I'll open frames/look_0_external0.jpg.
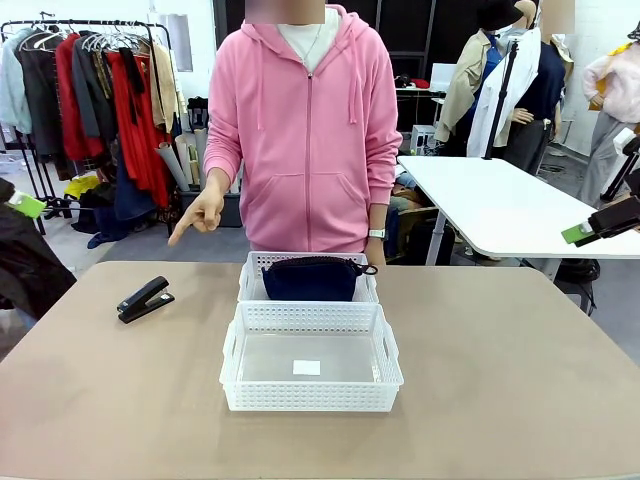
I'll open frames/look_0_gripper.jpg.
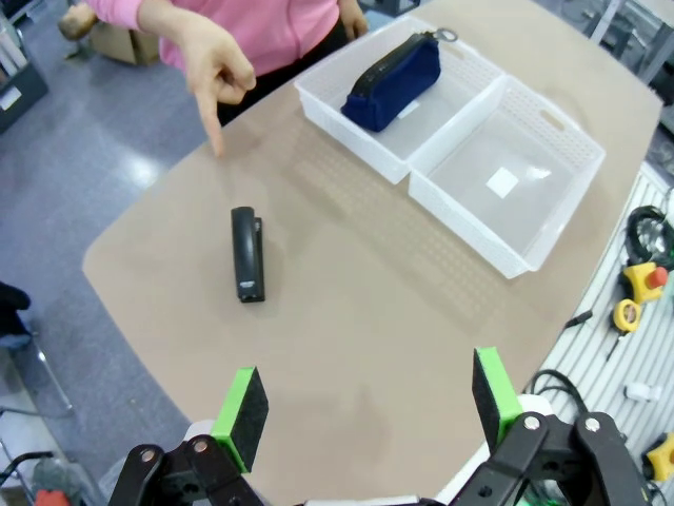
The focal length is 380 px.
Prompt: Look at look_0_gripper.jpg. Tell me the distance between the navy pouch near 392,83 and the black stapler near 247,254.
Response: I get 33.8 centimetres.

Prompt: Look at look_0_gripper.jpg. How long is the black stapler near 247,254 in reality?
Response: Approximately 11.9 centimetres.

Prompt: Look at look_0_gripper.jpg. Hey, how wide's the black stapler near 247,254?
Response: It's about 3.7 centimetres across.

